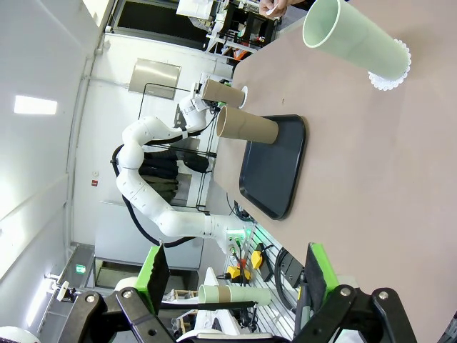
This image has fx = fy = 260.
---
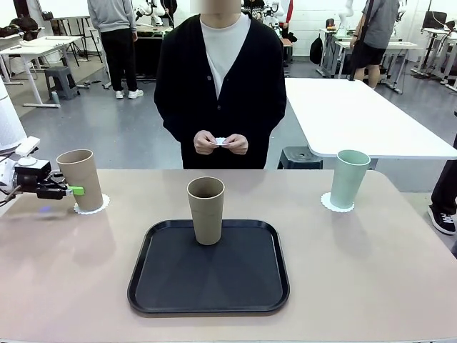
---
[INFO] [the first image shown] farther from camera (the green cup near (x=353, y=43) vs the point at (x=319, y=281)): the green cup near (x=353, y=43)
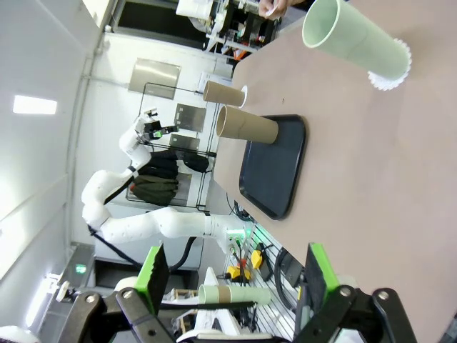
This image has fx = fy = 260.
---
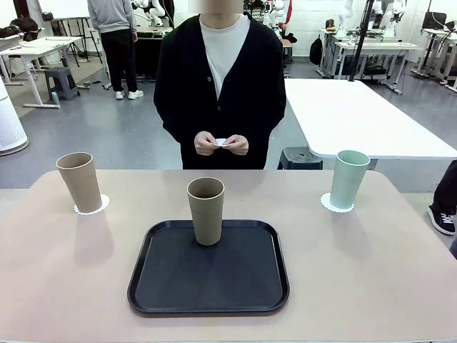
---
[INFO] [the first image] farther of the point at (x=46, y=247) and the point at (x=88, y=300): the point at (x=46, y=247)
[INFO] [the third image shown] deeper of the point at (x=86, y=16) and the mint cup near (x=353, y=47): the point at (x=86, y=16)
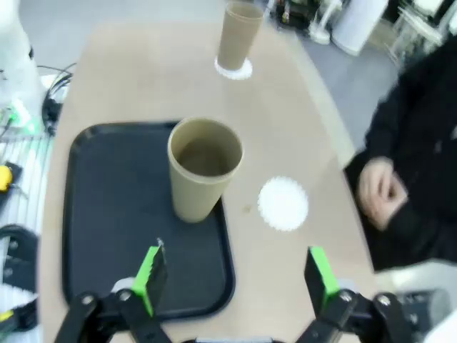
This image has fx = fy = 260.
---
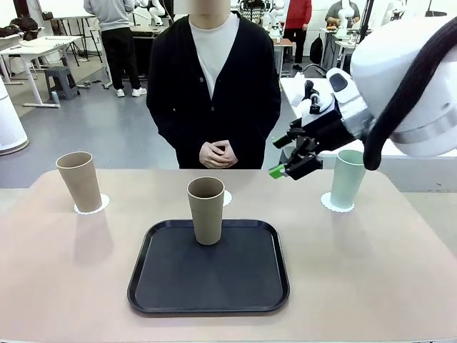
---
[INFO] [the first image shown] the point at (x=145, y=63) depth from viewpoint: 4.036 m
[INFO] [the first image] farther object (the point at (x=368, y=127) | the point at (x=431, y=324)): the point at (x=368, y=127)
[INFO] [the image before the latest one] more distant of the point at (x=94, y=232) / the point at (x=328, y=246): the point at (x=328, y=246)
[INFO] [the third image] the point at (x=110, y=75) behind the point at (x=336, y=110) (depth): 3.448 m
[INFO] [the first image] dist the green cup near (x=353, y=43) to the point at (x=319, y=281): 0.306 m
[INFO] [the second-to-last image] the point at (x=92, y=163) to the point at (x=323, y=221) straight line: 0.437 m
